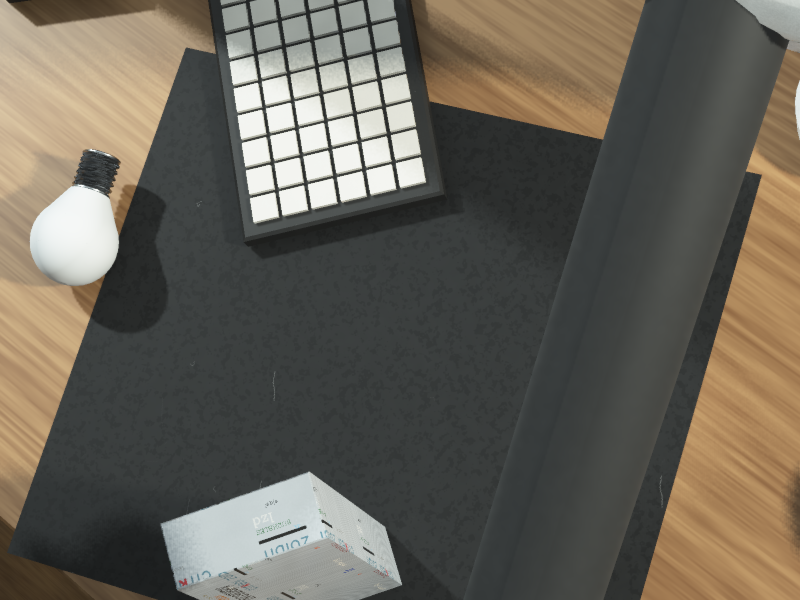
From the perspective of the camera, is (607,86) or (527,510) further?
(607,86)

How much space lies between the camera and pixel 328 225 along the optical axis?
49.39 inches

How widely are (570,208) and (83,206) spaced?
0.302m

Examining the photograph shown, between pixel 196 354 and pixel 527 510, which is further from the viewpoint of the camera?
pixel 196 354

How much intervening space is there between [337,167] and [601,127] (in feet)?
0.542

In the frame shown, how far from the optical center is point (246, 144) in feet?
4.168

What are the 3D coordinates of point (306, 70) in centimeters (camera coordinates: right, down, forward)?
(-5.9, -14.6, 127.9)

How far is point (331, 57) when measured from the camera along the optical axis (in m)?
1.274

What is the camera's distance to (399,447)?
47.66 inches

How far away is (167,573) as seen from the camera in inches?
48.09

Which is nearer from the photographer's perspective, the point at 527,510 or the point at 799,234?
the point at 527,510

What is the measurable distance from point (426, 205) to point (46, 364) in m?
0.262

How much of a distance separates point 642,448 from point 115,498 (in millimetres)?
544

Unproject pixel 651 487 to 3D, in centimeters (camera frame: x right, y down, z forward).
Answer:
(14.6, 10.9, 116.9)

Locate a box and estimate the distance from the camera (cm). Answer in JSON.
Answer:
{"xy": [281, 547], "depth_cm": 103.1}

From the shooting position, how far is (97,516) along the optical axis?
1242 millimetres

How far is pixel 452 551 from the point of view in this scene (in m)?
1.185

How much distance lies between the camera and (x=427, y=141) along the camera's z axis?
1.246m
